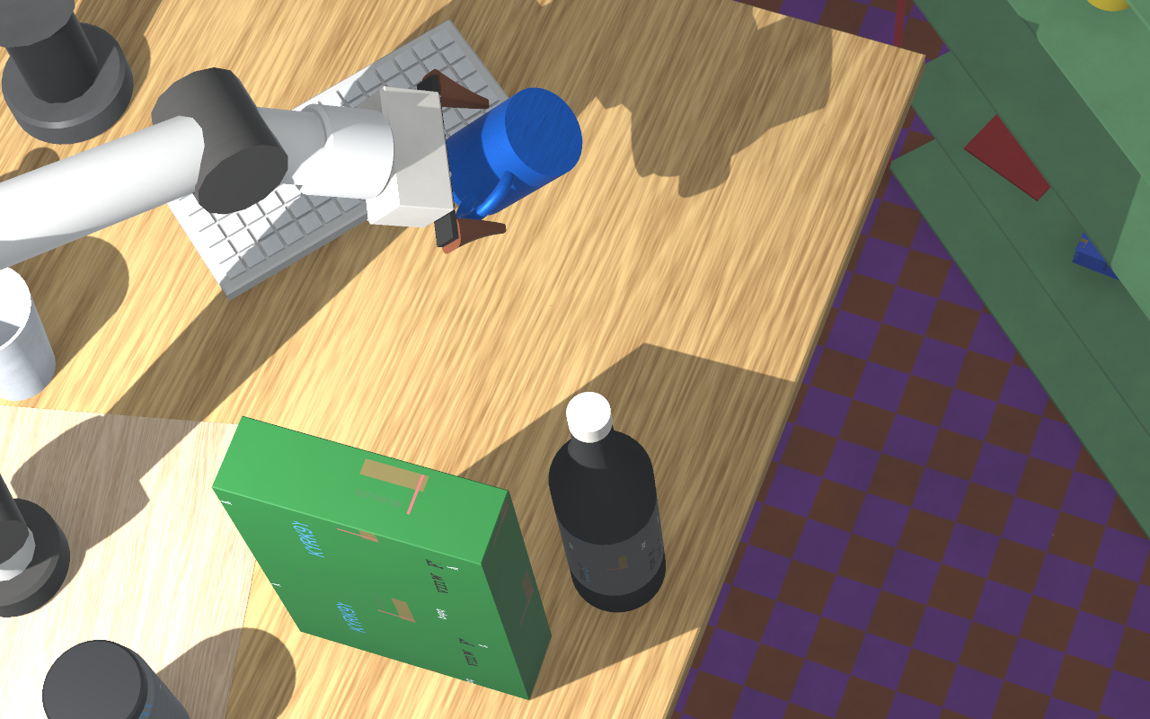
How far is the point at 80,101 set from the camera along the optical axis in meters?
1.94

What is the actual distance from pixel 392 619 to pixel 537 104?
1.323 feet

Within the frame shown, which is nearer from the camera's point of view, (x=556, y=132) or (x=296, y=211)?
(x=556, y=132)

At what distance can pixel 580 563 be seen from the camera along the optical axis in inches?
64.90

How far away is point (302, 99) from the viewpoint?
1962 millimetres

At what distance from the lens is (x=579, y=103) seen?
193.5 centimetres

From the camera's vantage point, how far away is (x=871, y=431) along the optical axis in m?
2.50

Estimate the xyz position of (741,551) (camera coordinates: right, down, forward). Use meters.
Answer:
(0.186, 0.214, 2.456)

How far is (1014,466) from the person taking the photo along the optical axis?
8.111 ft

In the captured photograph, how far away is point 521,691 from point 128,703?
30.0cm

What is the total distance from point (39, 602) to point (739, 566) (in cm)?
92.1

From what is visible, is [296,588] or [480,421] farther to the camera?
[480,421]

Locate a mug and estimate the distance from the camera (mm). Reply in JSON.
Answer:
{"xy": [512, 152], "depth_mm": 1648}

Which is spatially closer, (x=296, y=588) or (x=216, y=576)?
(x=296, y=588)

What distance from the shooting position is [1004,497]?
2.46 meters

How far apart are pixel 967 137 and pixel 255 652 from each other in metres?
1.09

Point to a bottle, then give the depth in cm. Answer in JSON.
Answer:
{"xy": [606, 510], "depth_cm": 155.1}

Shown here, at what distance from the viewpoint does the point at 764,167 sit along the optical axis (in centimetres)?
189.2

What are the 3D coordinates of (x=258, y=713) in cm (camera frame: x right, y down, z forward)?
(-24.8, 27.7, 171.9)
